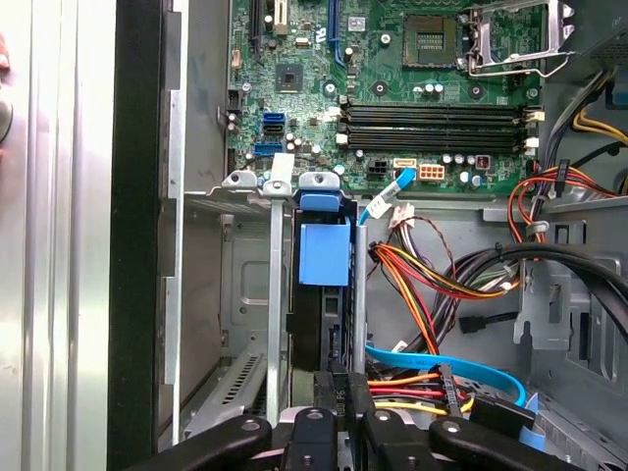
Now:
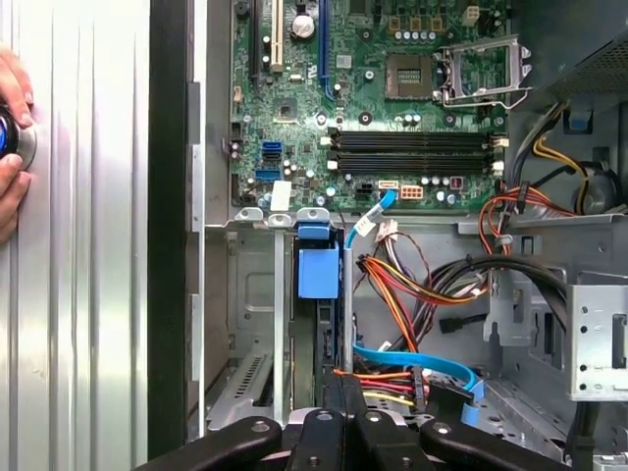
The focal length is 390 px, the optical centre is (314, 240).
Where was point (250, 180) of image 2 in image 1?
[249, 155]
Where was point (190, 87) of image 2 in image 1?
[169, 18]
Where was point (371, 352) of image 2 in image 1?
[383, 353]
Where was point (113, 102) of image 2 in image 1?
[98, 69]
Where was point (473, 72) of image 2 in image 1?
[503, 37]
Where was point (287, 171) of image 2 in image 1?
[291, 145]
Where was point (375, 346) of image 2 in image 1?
[388, 347]
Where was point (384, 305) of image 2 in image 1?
[399, 299]
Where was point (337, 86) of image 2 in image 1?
[348, 51]
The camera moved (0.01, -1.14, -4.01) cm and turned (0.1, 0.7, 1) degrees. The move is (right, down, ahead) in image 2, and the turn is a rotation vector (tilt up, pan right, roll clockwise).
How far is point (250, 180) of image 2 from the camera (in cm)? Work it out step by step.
In image 1: (249, 155)
Lens distortion: small
Without the rotation = (249, 155) rotated by (-0.1, -0.7, -1) degrees = (243, 157)
Shift in y = 157 - 180 = -23 px
Pixels from centre = 157 - 240 = -83 px
Depth = (focal length * move down - pixels from centre * move ahead) / shift = (390 * (-1.14) - (-83) * (-4.01)) / (-23) = (-444.6 - 332.83) / (-23) = -777.43 / (-23) = 33.8 cm
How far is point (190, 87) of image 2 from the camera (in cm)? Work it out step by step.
In image 1: (169, 18)
Lens distortion: small
Without the rotation = (169, 18) rotated by (-0.1, -0.7, -1) degrees = (160, 20)
Shift in y = 20 - 87 = -67 px
Pixels from centre = 20 - 240 = -220 px
Depth = (focal length * move down - pixels from centre * move ahead) / shift = (390 * (-1.14) - (-220) * (-4.01)) / (-67) = (-444.6 - 882.2) / (-67) = -1326.8 / (-67) = 19.8 cm
